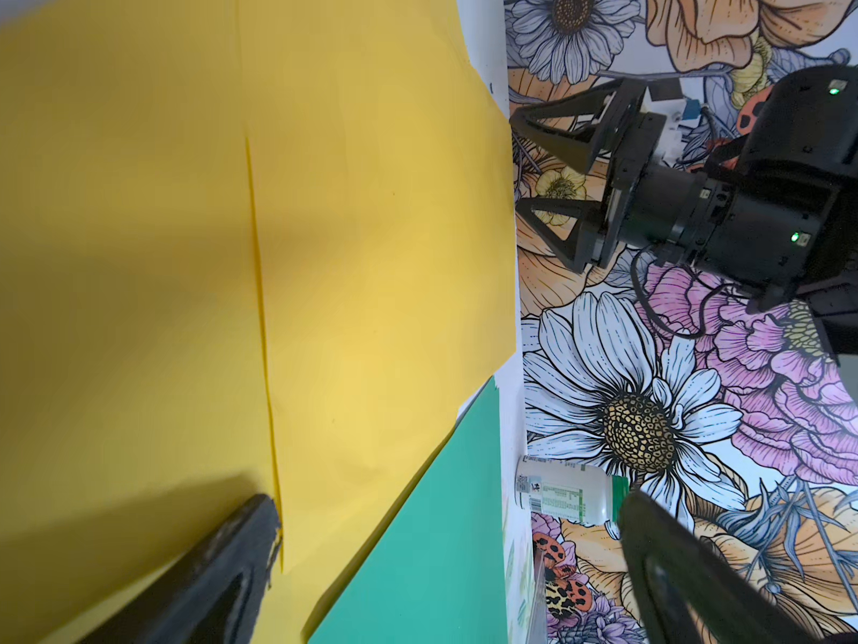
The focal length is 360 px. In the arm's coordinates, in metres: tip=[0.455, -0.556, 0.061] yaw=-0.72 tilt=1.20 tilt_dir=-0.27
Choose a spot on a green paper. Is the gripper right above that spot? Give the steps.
Green paper: at (426, 591)
Where the gripper would land: (316, 480)
Gap right in the image ≈ 0.071 m
Gap up in the image ≈ -0.085 m
Image right, in the arm's axes = (cos(yaw), sin(yaw)) = (cos(-0.72), sin(-0.72)) = (0.752, -0.659)
Image up, in the arm's axes = (-sin(yaw), cos(yaw)) = (0.659, 0.752)
Move = gap right * image right + gap up * image up = 0.071 * (0.752, -0.659) + (-0.085) * (0.659, 0.752) = (-0.003, -0.111) m
Goal = tip + move = (0.455, -0.556) + (-0.003, -0.111) = (0.452, -0.667) m
Distance to move = sqrt((-0.003)^2 + (-0.111)^2) = 0.111 m
Lined up (within 0.02 m)? 0.111 >= 0.02, so no
